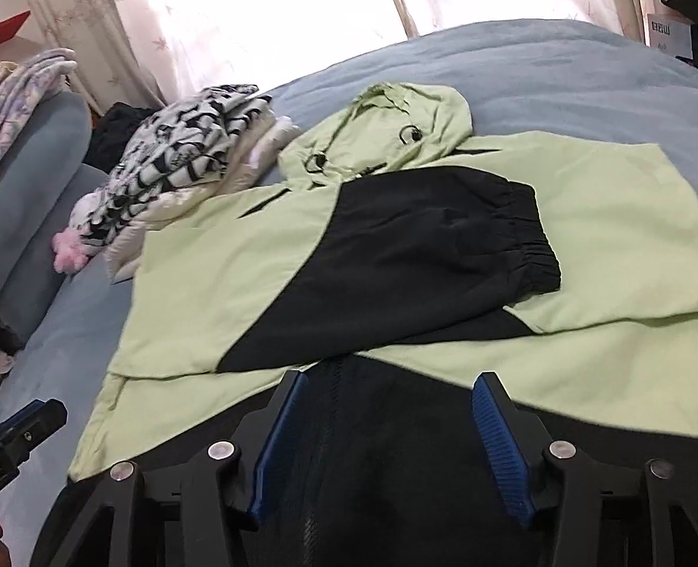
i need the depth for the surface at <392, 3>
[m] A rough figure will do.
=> 1.12 metres
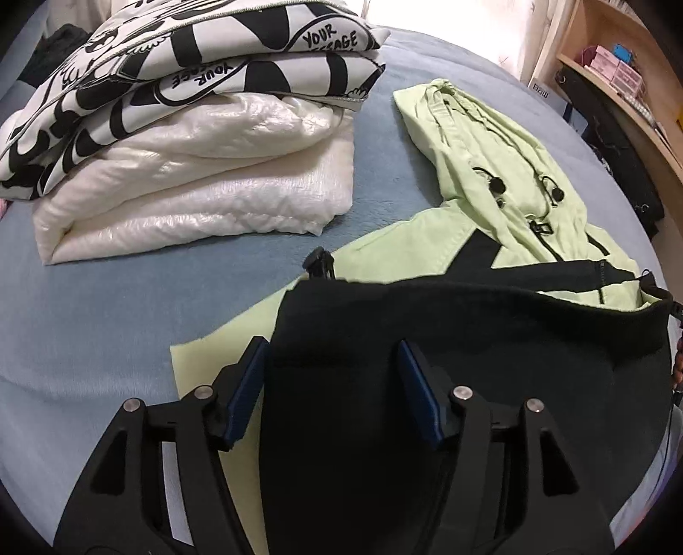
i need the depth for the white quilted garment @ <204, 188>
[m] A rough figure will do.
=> 0.14 metres
